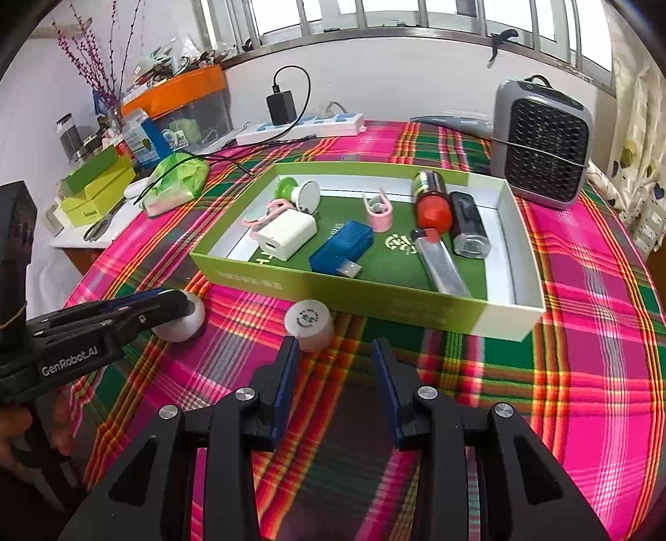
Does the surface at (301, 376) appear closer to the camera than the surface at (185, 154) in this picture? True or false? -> true
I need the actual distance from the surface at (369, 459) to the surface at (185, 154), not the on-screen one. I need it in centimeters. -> 47.9
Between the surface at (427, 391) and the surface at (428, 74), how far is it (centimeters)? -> 63.1
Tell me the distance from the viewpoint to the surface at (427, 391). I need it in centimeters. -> 7.6
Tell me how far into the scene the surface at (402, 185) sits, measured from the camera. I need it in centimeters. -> 23.7
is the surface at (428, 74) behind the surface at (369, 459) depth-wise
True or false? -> true
